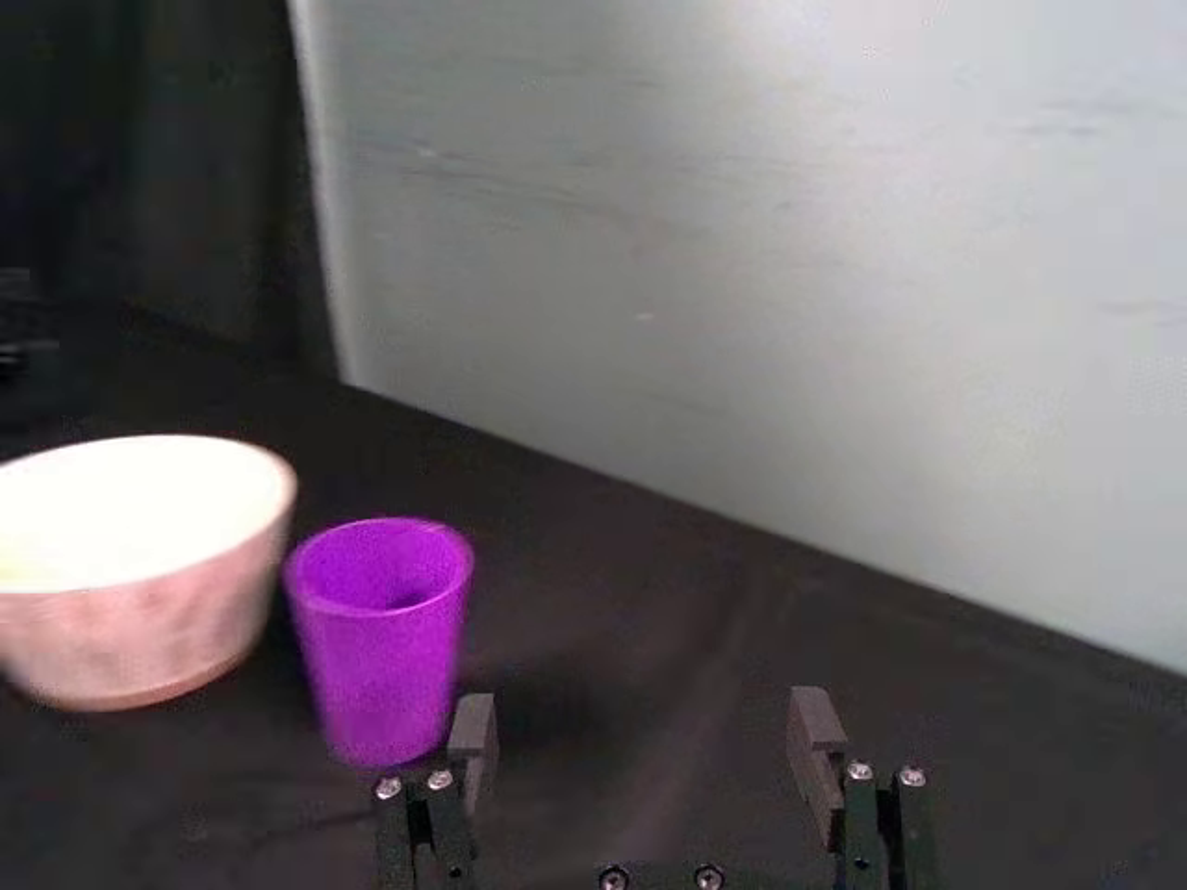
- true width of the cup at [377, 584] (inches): 2.3
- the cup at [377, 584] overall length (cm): 10.0
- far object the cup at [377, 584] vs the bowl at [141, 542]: bowl
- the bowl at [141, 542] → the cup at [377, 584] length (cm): 14.4
